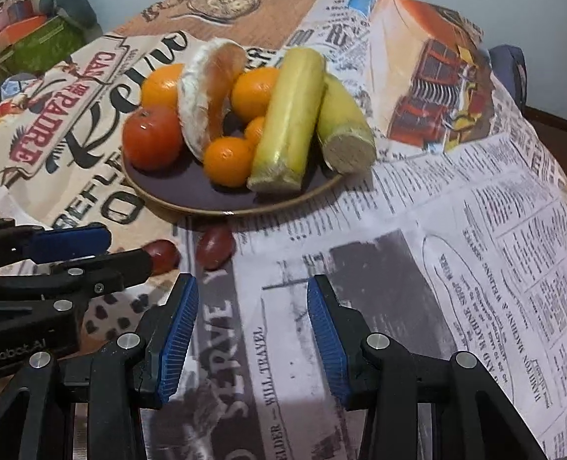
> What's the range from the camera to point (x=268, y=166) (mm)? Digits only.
173
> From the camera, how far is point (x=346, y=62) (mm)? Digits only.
317
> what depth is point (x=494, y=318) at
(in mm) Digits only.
151
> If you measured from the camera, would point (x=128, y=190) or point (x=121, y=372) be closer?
point (x=121, y=372)
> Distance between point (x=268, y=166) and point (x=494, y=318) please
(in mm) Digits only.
169
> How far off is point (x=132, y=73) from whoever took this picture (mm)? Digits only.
313
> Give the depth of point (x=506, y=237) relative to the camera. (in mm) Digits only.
181
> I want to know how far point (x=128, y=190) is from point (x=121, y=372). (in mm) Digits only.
194
